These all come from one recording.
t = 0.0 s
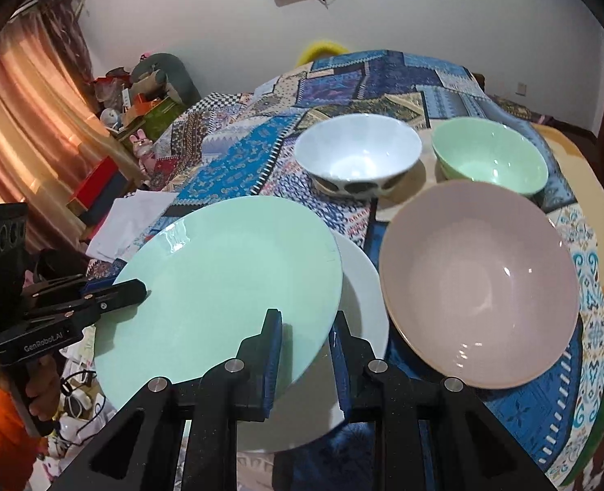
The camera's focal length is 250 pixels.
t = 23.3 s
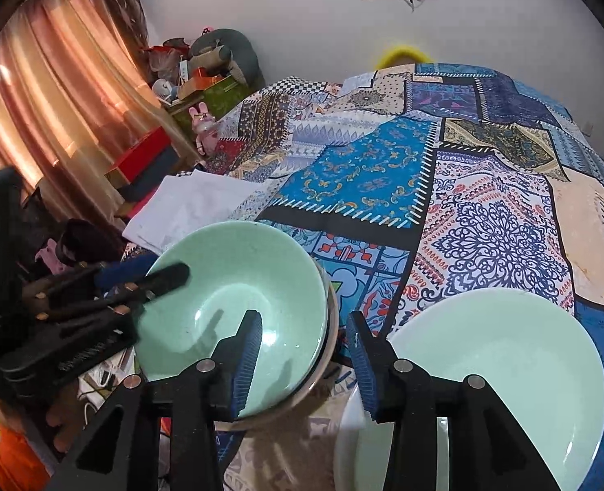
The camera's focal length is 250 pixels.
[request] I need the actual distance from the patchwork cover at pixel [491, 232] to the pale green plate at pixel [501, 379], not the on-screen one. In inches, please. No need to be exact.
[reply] It comes to 5 inches.
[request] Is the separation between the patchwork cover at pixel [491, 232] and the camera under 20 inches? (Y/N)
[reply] Y.
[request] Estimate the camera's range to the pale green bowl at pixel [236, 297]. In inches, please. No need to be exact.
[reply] 8 inches.
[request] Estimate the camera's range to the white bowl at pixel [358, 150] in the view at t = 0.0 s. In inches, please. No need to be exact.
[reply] 12 inches or so.
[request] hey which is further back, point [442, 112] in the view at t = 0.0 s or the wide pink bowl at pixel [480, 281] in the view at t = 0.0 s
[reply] I think point [442, 112] in the view at t = 0.0 s.
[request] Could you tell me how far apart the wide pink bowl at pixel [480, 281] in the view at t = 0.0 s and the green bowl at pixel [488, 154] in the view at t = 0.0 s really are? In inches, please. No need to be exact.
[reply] Looks like 7 inches.
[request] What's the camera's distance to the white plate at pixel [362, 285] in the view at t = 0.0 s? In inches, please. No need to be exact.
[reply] It's 7 inches away.
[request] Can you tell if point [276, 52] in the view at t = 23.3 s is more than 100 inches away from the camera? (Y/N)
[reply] N.
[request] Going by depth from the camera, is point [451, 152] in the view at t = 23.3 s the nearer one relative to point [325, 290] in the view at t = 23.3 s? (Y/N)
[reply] N.
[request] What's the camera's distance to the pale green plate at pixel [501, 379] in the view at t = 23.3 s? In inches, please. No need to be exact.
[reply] Approximately 4 inches.
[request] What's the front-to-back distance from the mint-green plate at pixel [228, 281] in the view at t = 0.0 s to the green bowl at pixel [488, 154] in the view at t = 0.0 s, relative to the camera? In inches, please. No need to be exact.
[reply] I'd say 3 inches.
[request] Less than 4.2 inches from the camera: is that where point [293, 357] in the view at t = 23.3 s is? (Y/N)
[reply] N.
